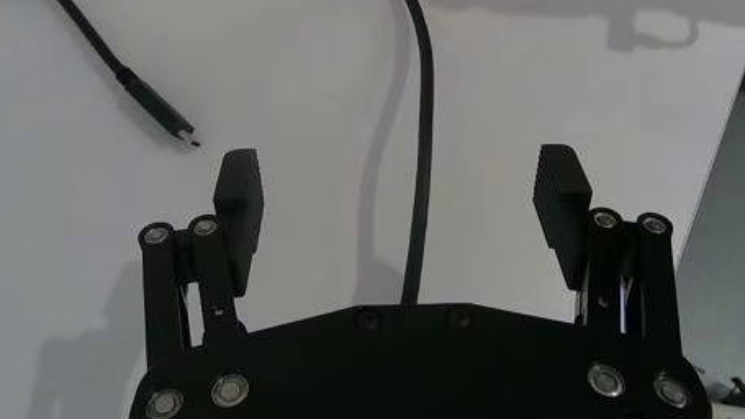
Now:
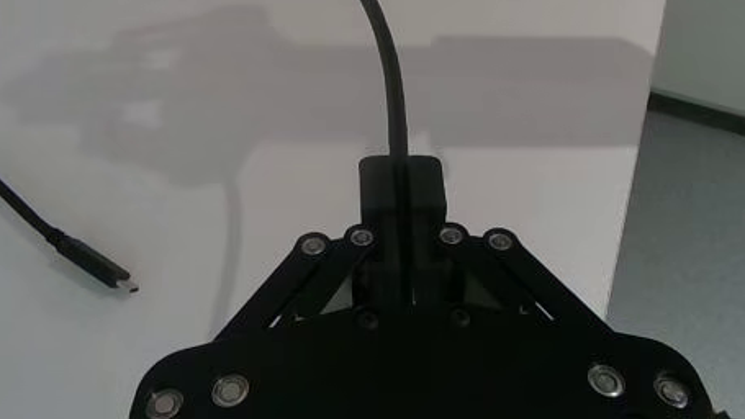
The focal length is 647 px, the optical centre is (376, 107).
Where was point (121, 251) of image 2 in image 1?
[189, 100]
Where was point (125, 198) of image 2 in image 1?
[197, 50]
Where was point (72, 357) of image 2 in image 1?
[132, 194]
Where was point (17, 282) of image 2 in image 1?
[83, 115]
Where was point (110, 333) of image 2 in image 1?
[172, 176]
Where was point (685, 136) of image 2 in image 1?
out of view
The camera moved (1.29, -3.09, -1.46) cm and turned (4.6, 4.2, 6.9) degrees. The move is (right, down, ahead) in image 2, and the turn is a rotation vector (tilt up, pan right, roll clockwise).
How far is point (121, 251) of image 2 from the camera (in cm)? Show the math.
In image 1: (189, 100)
Lens distortion: small
Without the rotation = (189, 100) rotated by (-4.6, -4.2, -6.9) degrees = (139, 178)
Parallax in y = 178 - 251 = -73 px
Pixels from centre = 178 - 107 = 71 px
Depth = (focal length * move down - pixels from centre * move ahead) / parallax = (647 * (-3.09) - 71 * (-1.46)) / (-73) = (-1999.23 - (-103.66)) / (-73) = -1895.57 / (-73) = 26.0 cm
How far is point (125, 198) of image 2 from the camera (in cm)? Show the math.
In image 1: (197, 50)
Lens distortion: small
Without the rotation = (197, 50) rotated by (-4.6, -4.2, -6.9) degrees = (143, 127)
Parallax in y = 127 - 198 = -71 px
Pixels from centre = 127 - 107 = 20 px
Depth = (focal length * move down - pixels from centre * move ahead) / parallax = (647 * (-3.09) - 20 * (-1.46)) / (-71) = (-1999.23 - (-29.2)) / (-71) = -1970.03 / (-71) = 27.7 cm
